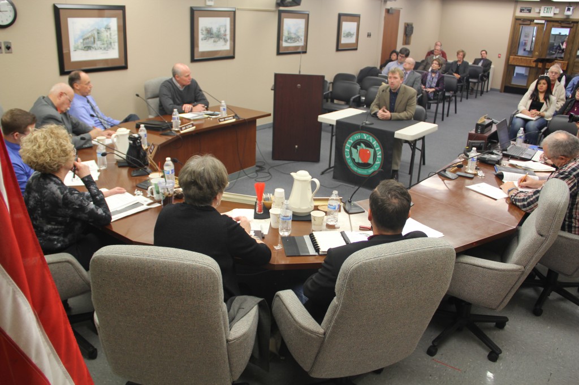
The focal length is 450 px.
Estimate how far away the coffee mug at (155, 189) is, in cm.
281.8
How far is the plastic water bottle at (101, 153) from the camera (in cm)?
336.7
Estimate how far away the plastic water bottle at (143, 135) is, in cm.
379.7
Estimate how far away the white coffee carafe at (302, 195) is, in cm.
264.1
